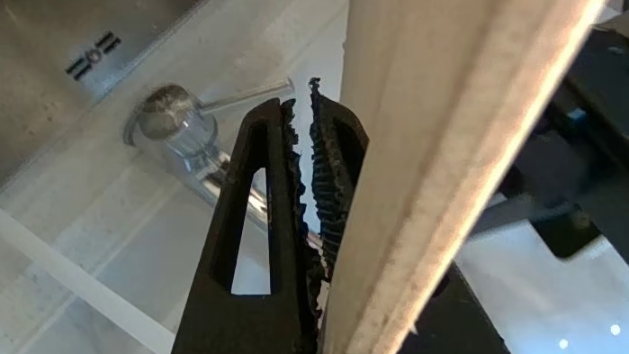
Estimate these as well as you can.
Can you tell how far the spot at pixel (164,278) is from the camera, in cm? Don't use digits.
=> Forty-eight centimetres.
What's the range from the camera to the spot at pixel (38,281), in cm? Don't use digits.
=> Forty-six centimetres.
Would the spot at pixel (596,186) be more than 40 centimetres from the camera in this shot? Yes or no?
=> No.
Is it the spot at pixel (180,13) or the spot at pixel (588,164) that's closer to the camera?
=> The spot at pixel (588,164).
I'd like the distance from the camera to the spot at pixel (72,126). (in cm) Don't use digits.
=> Forty-two centimetres.
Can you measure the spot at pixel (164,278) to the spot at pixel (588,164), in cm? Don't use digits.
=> Thirty-seven centimetres.
